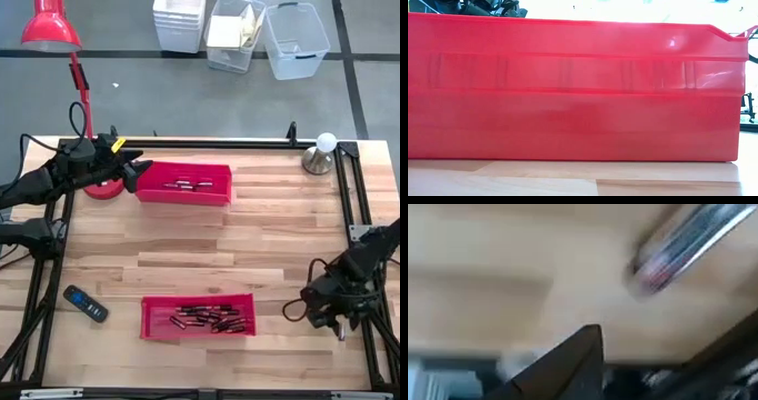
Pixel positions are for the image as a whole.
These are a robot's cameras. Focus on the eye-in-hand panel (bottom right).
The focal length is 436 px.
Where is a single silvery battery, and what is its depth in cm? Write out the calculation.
Pixel: (693, 225)
Endpoints: (667, 208), (705, 251)
Size in pixels = sqrt((705 - 667)**2 + (251 - 208)**2) = 57 px
Actual size ~ 1.7 cm
Depth = focal length * actual size / size in pixels = 436 * 1.7 / 57 = 13.0 cm
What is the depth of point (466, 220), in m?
0.131
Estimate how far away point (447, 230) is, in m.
0.135
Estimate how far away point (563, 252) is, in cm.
15.0
